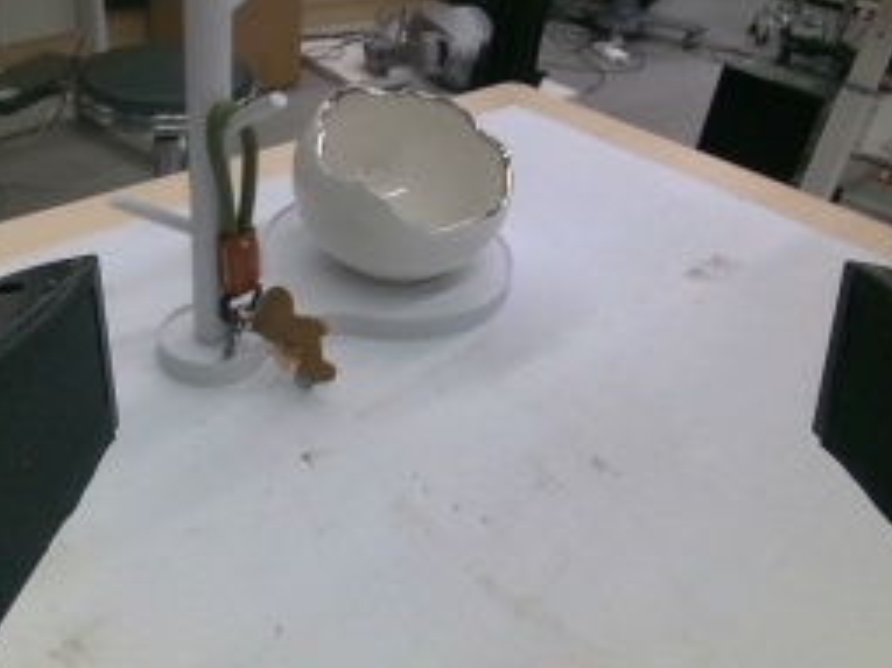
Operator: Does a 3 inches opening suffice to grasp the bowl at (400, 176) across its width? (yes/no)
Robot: No
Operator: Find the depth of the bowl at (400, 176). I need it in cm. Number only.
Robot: 51.1
